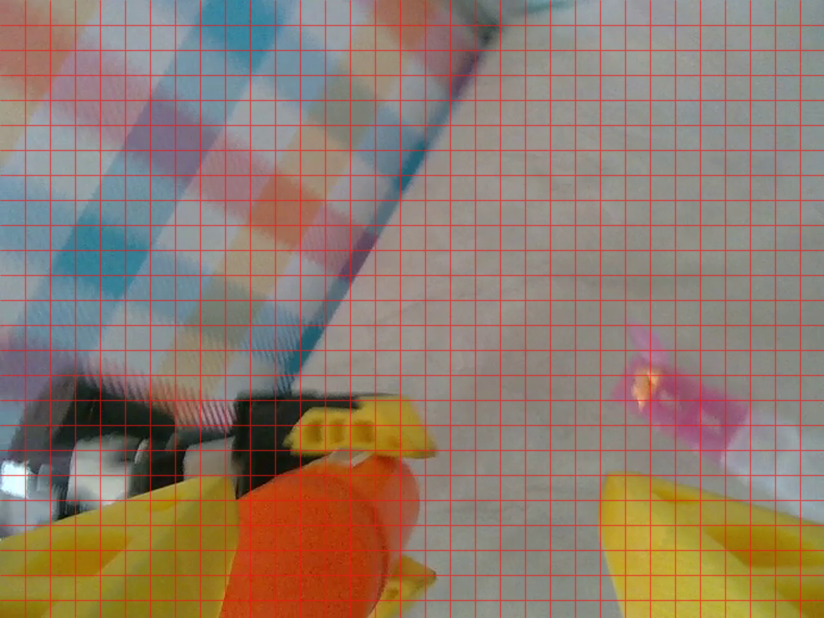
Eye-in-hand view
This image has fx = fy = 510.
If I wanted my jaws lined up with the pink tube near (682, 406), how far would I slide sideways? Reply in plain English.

For the pink tube near (682, 406): 186 mm right.

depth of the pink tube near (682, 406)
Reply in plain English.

I'd estimate 342 mm.

